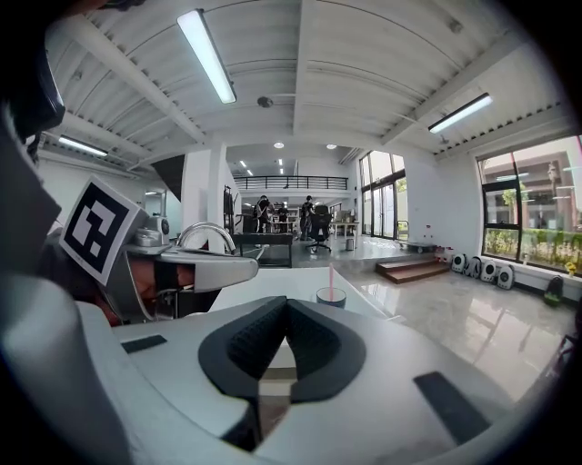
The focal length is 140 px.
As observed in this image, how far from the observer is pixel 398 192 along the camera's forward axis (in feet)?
12.304

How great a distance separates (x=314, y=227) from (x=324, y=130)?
1935 mm

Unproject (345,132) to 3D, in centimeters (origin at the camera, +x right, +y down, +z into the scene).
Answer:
(100.3, -177.5, 203.5)

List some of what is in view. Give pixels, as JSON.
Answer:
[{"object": "pink toothbrush", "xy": [331, 280]}, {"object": "cup", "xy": [330, 298]}]

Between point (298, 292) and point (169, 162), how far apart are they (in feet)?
12.219

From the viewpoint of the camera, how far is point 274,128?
2.008 meters

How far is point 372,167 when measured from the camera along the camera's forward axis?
4.913 meters

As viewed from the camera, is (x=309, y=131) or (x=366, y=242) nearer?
(x=309, y=131)

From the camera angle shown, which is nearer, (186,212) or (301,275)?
(301,275)

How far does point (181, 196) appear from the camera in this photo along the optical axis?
224.3 cm

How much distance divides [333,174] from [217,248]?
5446mm

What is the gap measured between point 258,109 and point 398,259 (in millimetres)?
3675

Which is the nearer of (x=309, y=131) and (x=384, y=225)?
(x=309, y=131)

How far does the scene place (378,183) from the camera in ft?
15.146

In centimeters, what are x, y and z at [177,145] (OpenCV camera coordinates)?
(-210.4, -162.7, 192.2)

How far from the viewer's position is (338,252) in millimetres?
2962

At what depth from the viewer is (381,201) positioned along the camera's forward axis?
15.075ft

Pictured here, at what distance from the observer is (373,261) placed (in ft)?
7.853
